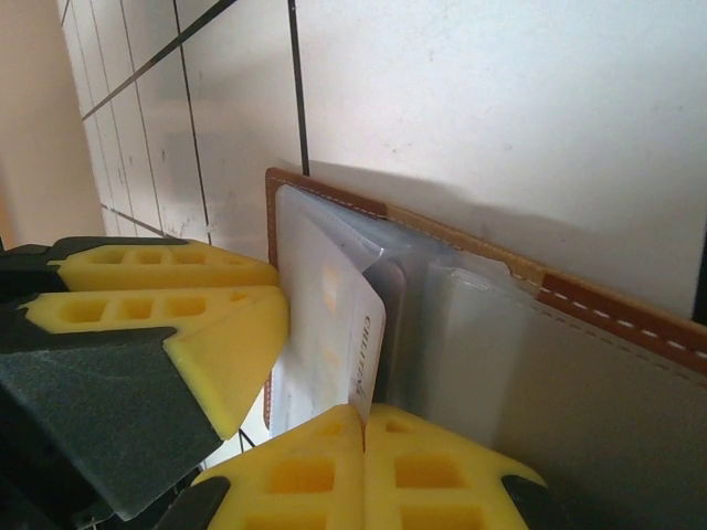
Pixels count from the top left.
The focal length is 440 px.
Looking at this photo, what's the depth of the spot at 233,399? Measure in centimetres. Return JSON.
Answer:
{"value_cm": 11.2}
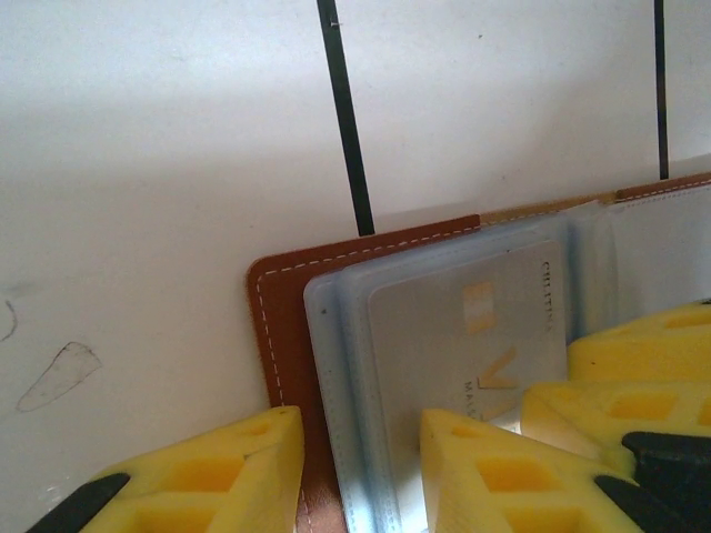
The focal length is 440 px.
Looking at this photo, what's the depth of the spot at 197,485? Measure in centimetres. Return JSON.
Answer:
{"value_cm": 7.2}
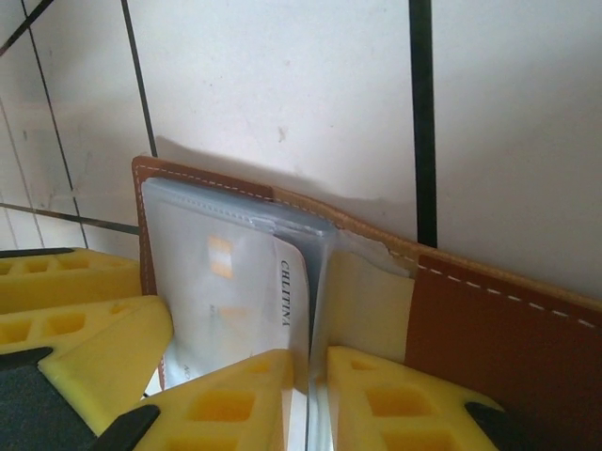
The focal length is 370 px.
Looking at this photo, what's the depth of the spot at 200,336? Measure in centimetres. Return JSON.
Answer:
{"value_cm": 11.9}
